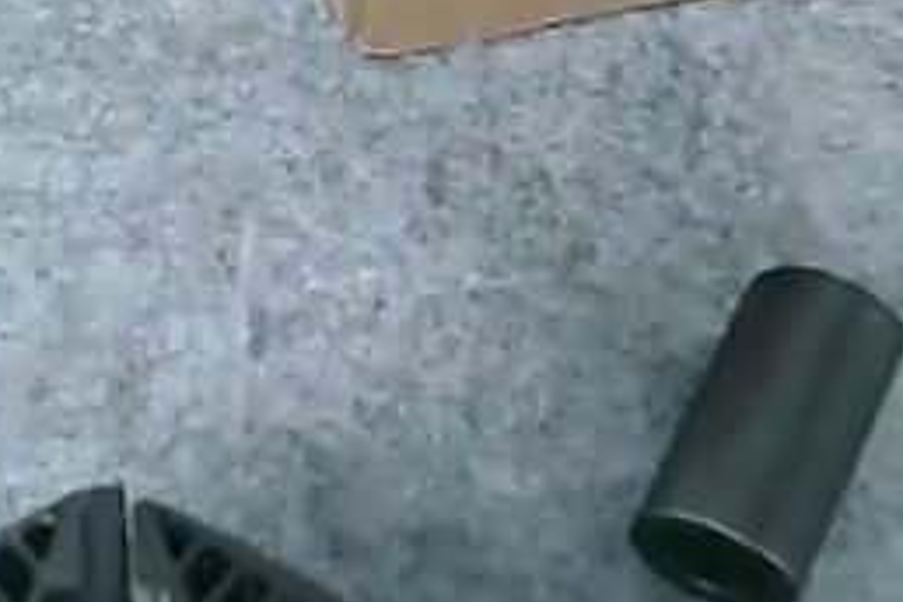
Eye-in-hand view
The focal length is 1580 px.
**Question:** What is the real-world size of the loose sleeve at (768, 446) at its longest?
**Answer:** From one end to the other, the loose sleeve at (768, 446) is roughly 3.8 cm.

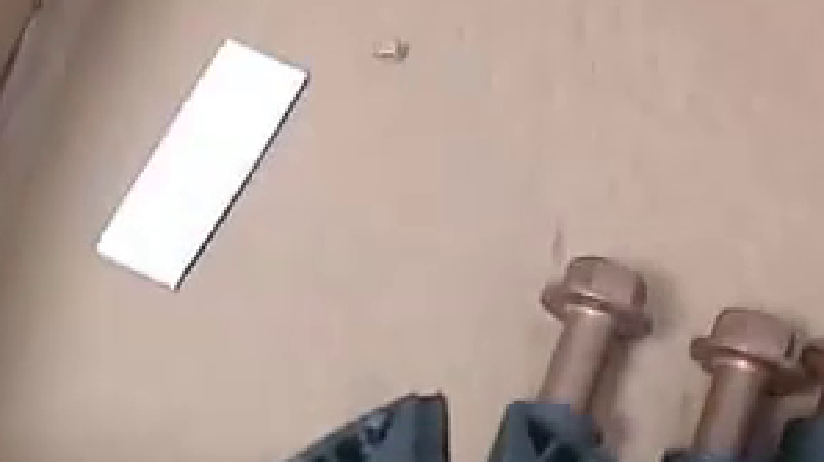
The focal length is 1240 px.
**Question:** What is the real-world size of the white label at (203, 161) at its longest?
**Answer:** From one end to the other, the white label at (203, 161) is roughly 5.1 cm.

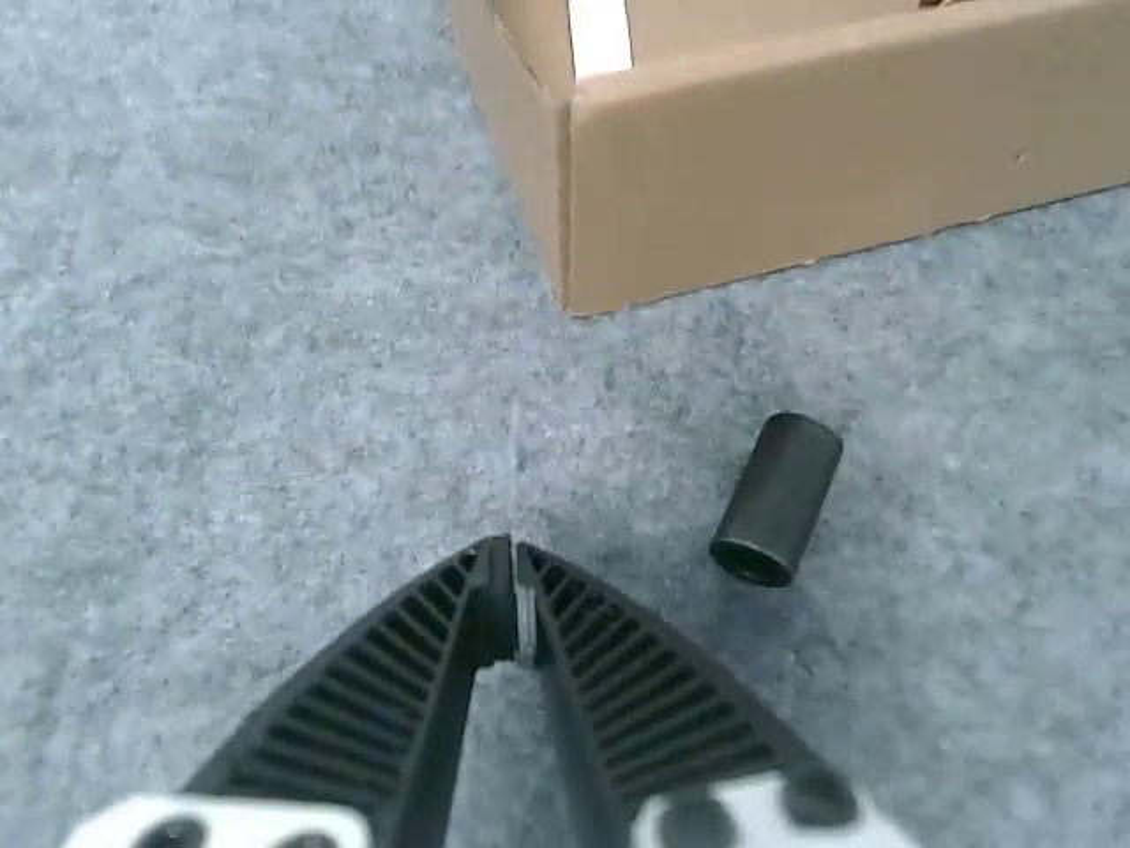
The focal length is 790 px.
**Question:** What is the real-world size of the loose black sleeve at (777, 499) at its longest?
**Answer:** From one end to the other, the loose black sleeve at (777, 499) is roughly 3.8 cm.

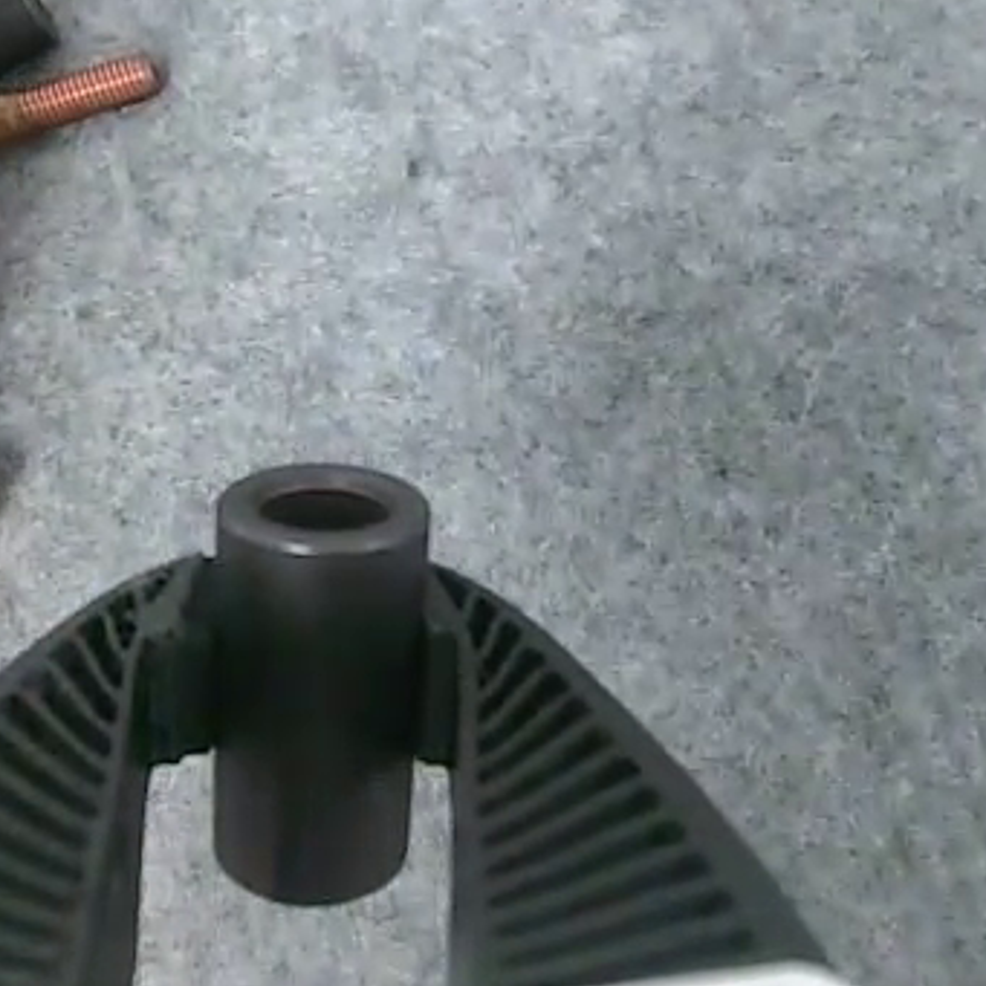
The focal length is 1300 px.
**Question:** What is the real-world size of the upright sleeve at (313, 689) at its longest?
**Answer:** From one end to the other, the upright sleeve at (313, 689) is roughly 4.1 cm.

